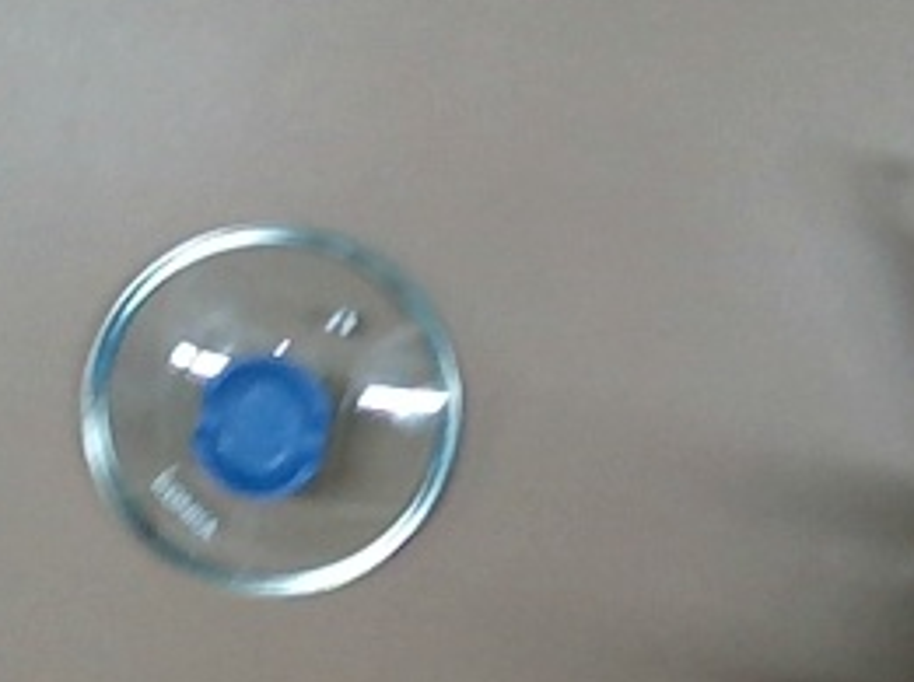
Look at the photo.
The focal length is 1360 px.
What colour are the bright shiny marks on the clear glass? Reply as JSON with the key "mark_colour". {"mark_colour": "white"}
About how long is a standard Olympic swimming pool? A standard Olympic swimming pool is 50 metres long.
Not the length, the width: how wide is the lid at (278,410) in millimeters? About 174 mm across.
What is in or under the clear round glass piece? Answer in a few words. a round blue cap
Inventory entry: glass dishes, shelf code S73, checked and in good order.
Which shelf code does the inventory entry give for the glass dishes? The shelf code for the glass dishes is S73.
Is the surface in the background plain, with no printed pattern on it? Yes, the background surface is plain.
